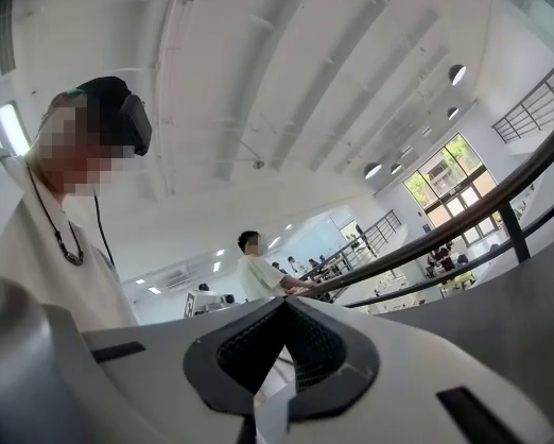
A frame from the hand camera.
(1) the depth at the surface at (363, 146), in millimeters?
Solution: I'd estimate 3272 millimeters.
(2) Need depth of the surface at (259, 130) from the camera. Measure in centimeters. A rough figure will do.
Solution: I'd say 231 centimeters.
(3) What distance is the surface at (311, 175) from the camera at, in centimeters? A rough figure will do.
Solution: About 379 centimeters.
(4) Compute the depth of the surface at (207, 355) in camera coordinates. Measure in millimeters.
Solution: It's about 55 millimeters away.
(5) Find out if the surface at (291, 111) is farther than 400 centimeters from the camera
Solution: No
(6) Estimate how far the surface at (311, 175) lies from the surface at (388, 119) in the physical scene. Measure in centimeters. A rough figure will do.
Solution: It's about 221 centimeters.
